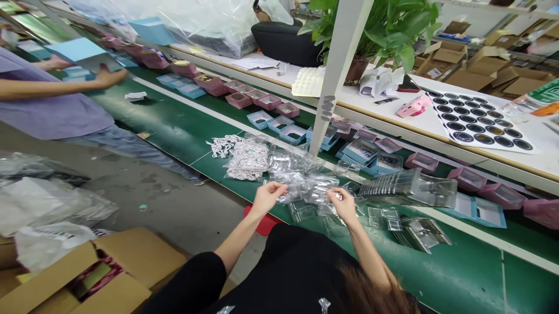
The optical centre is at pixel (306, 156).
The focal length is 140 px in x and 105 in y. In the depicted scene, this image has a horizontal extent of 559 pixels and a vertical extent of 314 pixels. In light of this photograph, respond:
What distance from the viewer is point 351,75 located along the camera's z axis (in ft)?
1.43

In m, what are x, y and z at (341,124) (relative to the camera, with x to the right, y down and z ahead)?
(0.236, -0.294, 0.937)

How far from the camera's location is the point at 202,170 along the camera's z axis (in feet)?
2.49

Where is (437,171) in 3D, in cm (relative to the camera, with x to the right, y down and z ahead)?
(73.8, 11.5, 77.2)

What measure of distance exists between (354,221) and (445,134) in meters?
0.38

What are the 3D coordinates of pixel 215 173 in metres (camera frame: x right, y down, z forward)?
(-0.501, 0.121, 0.747)

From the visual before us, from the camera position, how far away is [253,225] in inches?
12.67

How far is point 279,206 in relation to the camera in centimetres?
66.4

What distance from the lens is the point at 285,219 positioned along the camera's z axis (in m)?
0.62

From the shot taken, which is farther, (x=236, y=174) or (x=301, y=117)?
(x=301, y=117)

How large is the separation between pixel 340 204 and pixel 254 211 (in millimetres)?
220

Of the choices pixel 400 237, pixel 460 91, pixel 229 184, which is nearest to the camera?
pixel 460 91

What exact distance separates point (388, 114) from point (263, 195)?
1.465 feet

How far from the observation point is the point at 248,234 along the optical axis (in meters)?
0.32

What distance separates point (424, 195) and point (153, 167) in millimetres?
2812

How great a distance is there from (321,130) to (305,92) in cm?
17.2

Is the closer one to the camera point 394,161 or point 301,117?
point 394,161

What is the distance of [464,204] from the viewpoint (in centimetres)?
72.2

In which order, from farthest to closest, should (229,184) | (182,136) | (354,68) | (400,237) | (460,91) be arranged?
(182,136) → (229,184) → (400,237) → (460,91) → (354,68)

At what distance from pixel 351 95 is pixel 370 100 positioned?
6.0 cm

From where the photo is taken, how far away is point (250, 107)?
1.16 m

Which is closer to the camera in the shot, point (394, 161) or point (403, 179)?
point (403, 179)

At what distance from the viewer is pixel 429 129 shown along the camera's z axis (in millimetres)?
366
